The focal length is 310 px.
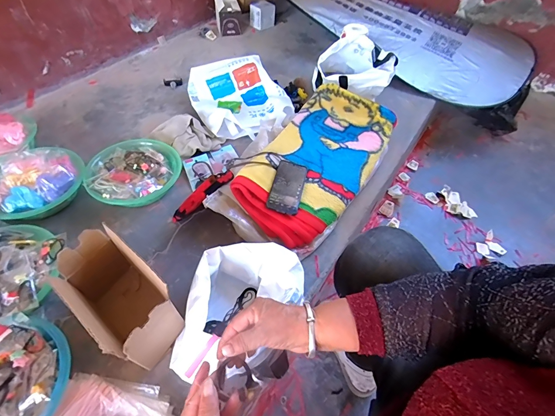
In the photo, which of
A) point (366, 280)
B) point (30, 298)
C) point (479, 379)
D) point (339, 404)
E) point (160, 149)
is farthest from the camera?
point (160, 149)

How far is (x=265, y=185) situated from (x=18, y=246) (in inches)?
21.60

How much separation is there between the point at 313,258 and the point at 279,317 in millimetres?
412

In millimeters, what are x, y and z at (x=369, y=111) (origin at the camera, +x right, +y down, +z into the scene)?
(283, -298, 946)

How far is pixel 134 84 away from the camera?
47.78 inches

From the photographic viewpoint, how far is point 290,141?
906 mm

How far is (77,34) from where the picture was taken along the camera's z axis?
114.1cm

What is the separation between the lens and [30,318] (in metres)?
0.557

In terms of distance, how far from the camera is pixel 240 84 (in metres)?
1.141

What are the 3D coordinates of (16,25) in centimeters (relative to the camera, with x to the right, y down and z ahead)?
(-82.6, -58.0, 97.4)

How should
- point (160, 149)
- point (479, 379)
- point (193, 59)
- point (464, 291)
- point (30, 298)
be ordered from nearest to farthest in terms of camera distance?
point (479, 379) → point (464, 291) → point (30, 298) → point (160, 149) → point (193, 59)

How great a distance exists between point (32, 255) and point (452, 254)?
1162 millimetres

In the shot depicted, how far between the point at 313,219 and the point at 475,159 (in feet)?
3.277

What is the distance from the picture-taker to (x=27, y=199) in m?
0.727

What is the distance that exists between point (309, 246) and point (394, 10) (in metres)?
1.499

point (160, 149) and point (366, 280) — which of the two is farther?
point (160, 149)

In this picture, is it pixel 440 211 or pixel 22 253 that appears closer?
pixel 22 253

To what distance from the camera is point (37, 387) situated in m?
0.493

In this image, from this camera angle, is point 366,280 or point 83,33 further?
point 83,33

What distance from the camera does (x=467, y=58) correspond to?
1.408 metres

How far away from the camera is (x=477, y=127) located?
1.455 m

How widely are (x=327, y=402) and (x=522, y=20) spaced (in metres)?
1.987

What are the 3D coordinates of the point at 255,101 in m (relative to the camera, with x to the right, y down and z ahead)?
(-0.082, -0.398, 1.145)
